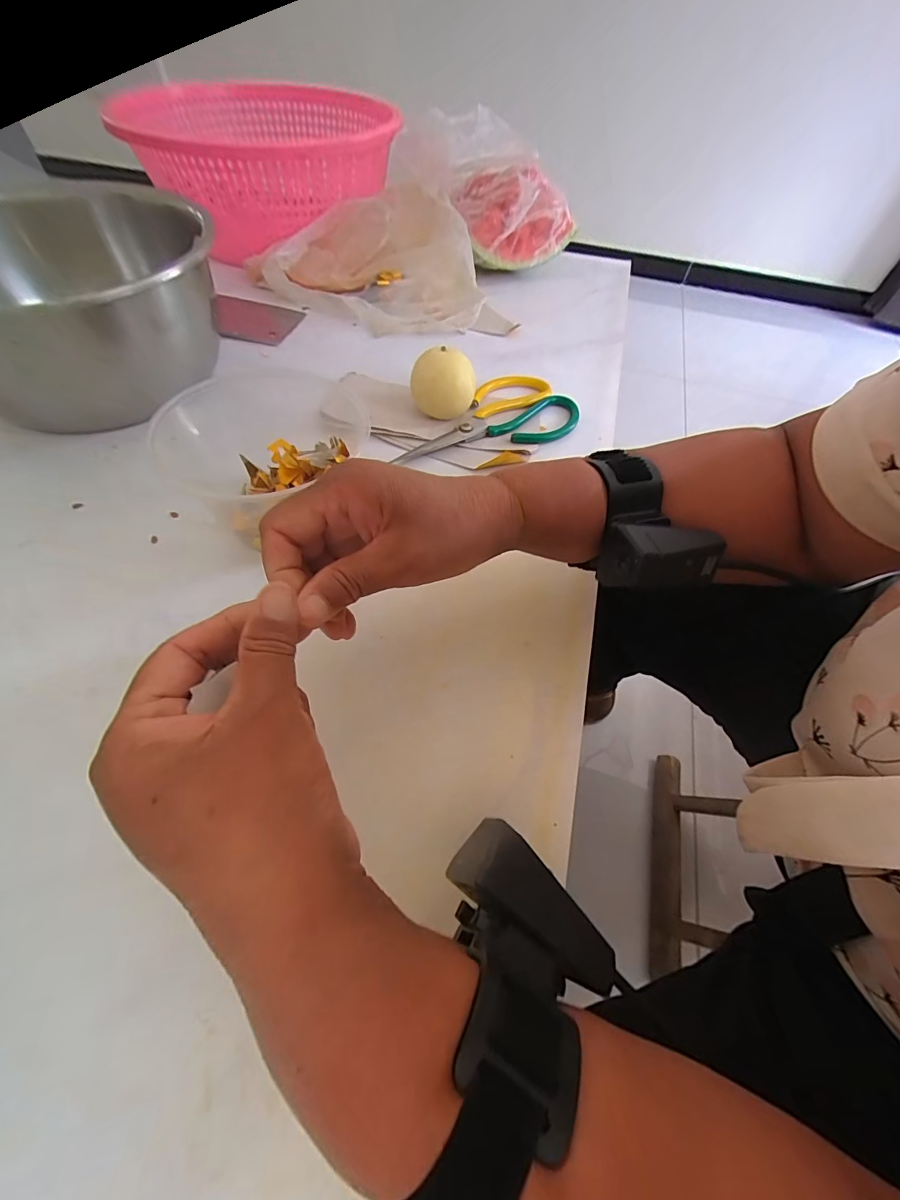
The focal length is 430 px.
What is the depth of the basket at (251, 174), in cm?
52.1
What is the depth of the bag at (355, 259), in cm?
49.0
